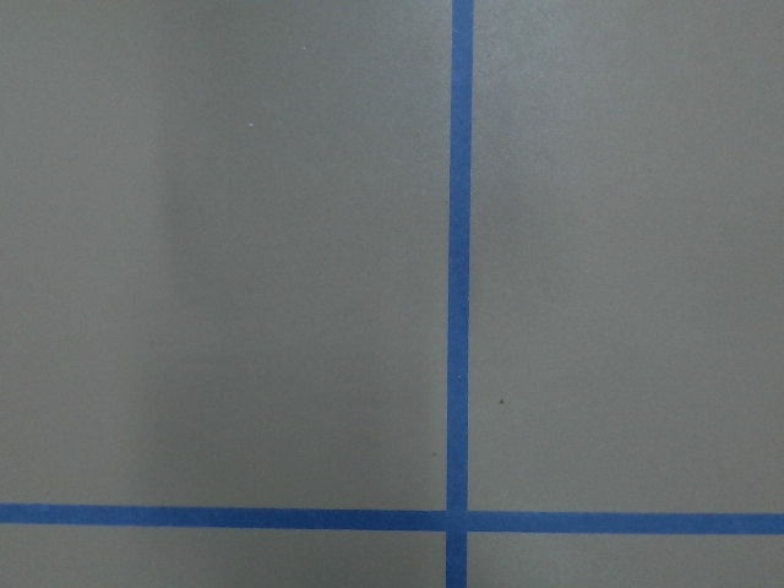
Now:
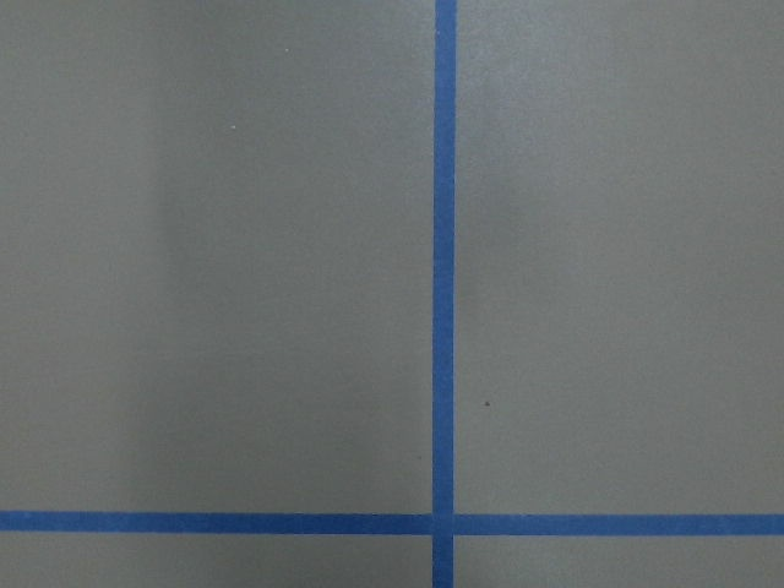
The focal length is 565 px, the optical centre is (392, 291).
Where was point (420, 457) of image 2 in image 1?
[435, 454]
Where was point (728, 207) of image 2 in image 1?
[744, 207]
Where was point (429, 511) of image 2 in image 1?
[443, 508]
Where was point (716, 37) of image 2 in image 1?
[733, 36]
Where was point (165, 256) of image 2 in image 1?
[182, 252]
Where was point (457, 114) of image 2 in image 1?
[473, 112]
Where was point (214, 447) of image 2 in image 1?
[230, 442]
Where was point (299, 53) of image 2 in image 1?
[316, 50]
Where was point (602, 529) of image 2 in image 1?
[615, 527]
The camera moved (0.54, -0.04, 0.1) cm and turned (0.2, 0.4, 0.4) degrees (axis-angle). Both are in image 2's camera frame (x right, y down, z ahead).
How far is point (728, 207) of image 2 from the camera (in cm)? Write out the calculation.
In image 1: (744, 207)
Lens distortion: small
Without the rotation = (744, 207) rotated by (-0.2, -0.4, -0.4) degrees = (738, 207)
Shift in x = 738 − 728 = 10 px
Pixels from centre = 738 − 392 = 346 px
Depth = (focal length × move right − pixels from centre × move ahead) ÷ shift = (565 × 0.54 − 346 × 0.1) ÷ 10 = (305.1 − 34.6) ÷ 10 = 270.5 ÷ 10 = 27.1 cm
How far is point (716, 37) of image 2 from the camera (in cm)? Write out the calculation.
In image 1: (733, 36)
Lens distortion: small
Without the rotation = (733, 36) rotated by (-0.2, -0.4, -0.4) degrees = (725, 37)
Shift in x = 725 − 716 = 9 px, too small to triangulate
Depth by eye ≈ 27.2 cm
